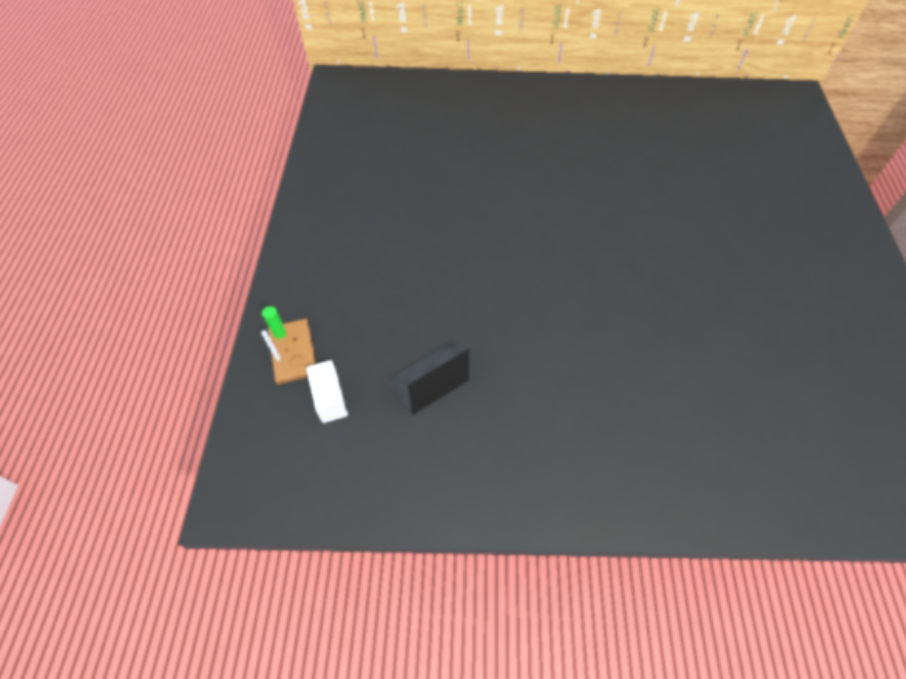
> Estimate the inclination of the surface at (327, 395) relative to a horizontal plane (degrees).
0 degrees
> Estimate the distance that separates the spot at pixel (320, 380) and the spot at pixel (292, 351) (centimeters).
9.3 cm
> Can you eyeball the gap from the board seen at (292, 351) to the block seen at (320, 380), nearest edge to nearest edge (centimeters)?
0.9 cm
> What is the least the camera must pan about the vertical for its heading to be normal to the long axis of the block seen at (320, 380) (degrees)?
72 degrees
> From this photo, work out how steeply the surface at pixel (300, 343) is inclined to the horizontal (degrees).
2 degrees
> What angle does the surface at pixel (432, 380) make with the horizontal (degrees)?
89 degrees
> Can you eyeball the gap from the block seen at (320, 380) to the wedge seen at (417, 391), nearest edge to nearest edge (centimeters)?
6.9 cm
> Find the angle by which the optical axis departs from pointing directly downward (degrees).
33 degrees
